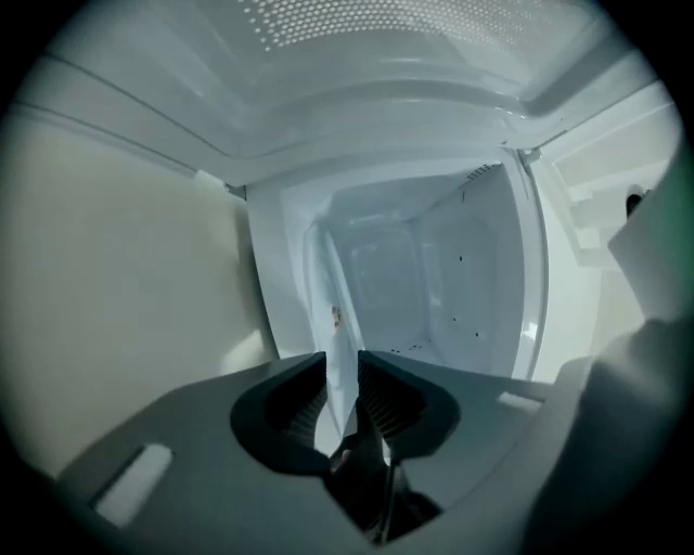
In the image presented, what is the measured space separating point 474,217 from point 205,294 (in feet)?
0.907

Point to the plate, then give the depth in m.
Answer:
(434, 292), 0.310 m

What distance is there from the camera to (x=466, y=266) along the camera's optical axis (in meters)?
0.194

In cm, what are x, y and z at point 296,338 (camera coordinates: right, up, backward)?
(-4.4, -5.4, -13.2)

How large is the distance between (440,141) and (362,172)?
6.0 cm

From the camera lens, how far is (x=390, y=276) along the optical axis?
345mm

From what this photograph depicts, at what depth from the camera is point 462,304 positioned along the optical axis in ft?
0.719

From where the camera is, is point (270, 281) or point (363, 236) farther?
point (363, 236)

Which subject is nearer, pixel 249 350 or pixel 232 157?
pixel 232 157

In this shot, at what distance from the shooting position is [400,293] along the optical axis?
13.67 inches

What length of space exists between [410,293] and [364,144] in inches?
12.37

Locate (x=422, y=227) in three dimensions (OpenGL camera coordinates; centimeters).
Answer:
(14.4, 9.5, -29.3)

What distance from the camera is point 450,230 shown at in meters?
0.212

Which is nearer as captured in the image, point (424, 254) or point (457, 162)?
point (457, 162)

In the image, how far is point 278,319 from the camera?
13.0 centimetres

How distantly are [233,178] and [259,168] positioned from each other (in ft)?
0.068

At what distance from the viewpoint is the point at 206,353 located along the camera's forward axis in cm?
9.7

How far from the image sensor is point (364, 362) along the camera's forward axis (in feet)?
0.278
